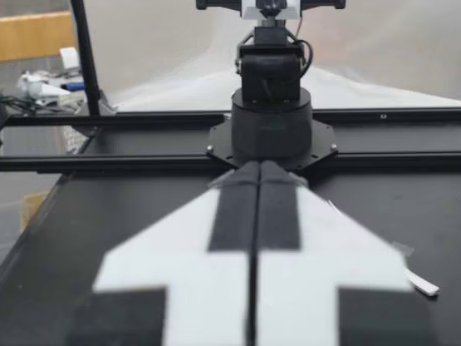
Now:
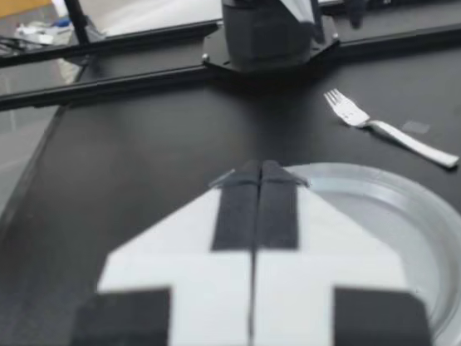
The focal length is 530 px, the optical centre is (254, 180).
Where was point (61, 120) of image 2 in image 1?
[62, 188]
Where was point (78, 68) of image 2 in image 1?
[85, 139]
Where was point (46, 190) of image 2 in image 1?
[40, 262]
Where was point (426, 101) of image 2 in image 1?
[412, 223]
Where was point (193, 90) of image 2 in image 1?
[193, 178]
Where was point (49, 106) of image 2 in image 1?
[52, 173]
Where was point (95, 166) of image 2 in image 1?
[91, 244]
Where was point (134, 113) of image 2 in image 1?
[134, 194]
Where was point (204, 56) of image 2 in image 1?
[209, 147]
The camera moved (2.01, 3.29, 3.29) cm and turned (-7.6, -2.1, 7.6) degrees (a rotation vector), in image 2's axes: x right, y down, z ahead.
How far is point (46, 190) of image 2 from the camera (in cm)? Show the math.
Same point in image 1: (40, 262)
Lens distortion: small
Without the rotation = (40, 262) rotated by (7.6, 2.1, -7.6) degrees = (73, 216)
Shift in x = 73 - 46 = 27 px
Pixels from centre = 73 - 254 = -181 px
Depth = (focal length * move right - pixels from centre * move ahead) / shift = (530 * 2.01 - (-181) * 3.29) / 27 = (1065.3 - (-595.49)) / 27 = 1660.79 / 27 = 61.5 cm
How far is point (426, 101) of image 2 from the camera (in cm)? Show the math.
Same point in image 1: (412, 223)
Lens distortion: small
Without the rotation = (412, 223) rotated by (7.6, 2.1, -7.6) degrees = (433, 130)
Shift in y = 130 - 101 = 29 px
Pixels from centre = 130 - 180 = -50 px
Depth = (focal length * move down - pixels from centre * move ahead) / shift = (530 * 3.29 - (-50) * 3.29) / 29 = (1743.7 - (-164.5)) / 29 = 1908.2 / 29 = 65.8 cm
